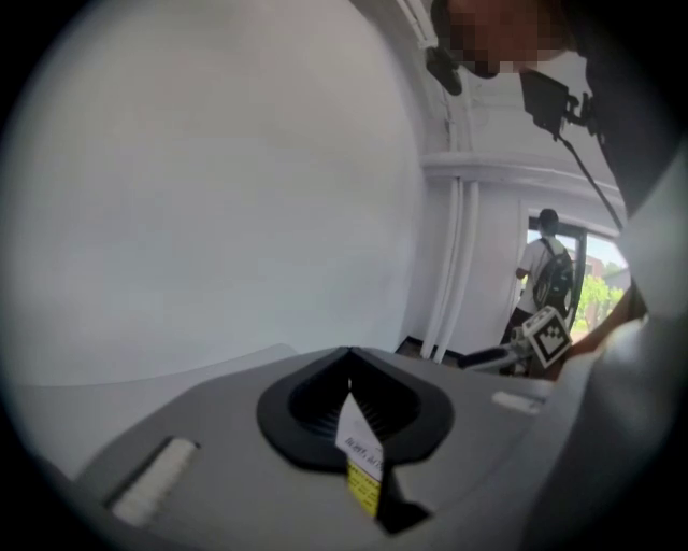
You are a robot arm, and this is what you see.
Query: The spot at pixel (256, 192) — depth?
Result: 29.8 cm
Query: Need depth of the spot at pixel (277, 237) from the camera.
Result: 35.8 cm
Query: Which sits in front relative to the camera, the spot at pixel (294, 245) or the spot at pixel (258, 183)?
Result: The spot at pixel (258, 183)
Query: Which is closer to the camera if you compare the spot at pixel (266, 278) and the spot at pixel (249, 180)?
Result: The spot at pixel (249, 180)
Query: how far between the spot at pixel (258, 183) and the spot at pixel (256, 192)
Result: 2.0 cm
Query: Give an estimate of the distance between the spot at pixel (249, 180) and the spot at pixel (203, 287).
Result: 23.6 cm
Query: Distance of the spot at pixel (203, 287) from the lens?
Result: 25.8 cm
